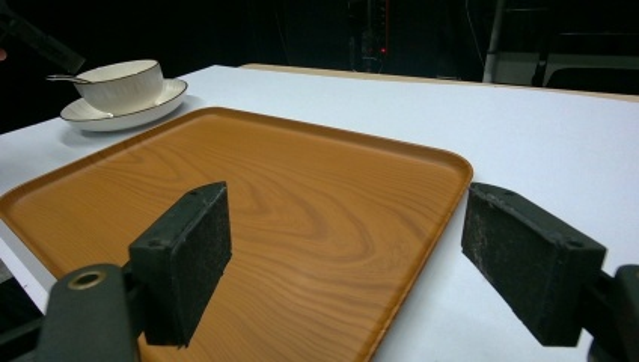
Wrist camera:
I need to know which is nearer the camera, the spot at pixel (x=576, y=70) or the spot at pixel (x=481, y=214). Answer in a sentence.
Of the spot at pixel (x=576, y=70) and the spot at pixel (x=481, y=214), the camera is closer to the spot at pixel (x=481, y=214).
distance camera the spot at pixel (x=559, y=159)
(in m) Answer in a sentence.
In this image, the depth of the spot at pixel (x=559, y=159) is roughly 0.293 metres.
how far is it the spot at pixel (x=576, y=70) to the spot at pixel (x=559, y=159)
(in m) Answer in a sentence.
In the real scene, the spot at pixel (x=576, y=70) and the spot at pixel (x=559, y=159) are separated by 1.141 metres, point to point.
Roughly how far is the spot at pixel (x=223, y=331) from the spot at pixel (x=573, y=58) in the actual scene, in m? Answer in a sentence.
The straight-line distance between the spot at pixel (x=223, y=331) and the spot at pixel (x=573, y=58) is 1.459 metres.
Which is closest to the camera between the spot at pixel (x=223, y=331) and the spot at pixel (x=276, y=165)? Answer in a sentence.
Between the spot at pixel (x=223, y=331) and the spot at pixel (x=276, y=165), the one closer to the camera is the spot at pixel (x=223, y=331).
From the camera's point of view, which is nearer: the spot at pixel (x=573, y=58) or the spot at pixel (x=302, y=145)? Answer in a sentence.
For the spot at pixel (x=573, y=58) versus the spot at pixel (x=302, y=145), closer to the camera is the spot at pixel (x=302, y=145).
